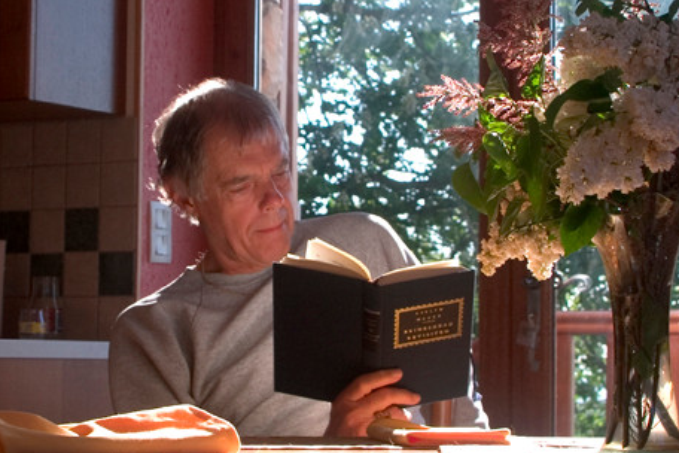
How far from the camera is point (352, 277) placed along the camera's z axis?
1914mm

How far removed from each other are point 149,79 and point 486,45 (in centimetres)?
218

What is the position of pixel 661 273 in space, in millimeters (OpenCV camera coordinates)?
(316, 45, 1510)

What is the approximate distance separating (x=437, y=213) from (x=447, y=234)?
2.2 inches

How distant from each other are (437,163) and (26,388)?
108 cm

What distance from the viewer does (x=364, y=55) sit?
3654 mm

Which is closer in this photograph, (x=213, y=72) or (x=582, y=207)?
(x=582, y=207)

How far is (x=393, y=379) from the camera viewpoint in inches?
75.2

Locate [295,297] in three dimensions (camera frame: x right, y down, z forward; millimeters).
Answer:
(-56, 90, 1931)

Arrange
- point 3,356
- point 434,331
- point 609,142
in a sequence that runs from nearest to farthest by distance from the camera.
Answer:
point 609,142, point 434,331, point 3,356

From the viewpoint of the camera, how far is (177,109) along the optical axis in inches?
102

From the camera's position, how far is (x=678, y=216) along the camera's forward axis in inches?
59.5

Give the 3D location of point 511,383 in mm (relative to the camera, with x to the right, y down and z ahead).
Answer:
(378, 345, 3378)

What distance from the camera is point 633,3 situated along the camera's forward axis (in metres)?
1.51

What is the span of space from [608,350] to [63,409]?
122cm

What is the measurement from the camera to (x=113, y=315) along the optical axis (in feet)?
11.8

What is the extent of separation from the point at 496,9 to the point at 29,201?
49.6 inches

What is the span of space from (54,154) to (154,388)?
1.47m

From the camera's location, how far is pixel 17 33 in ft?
11.2

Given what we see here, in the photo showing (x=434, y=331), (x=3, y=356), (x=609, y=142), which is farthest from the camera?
(x=3, y=356)

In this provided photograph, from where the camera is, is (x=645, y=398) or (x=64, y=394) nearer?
(x=645, y=398)

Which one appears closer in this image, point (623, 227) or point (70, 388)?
point (623, 227)

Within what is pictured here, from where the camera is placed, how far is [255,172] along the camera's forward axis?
2.52 metres
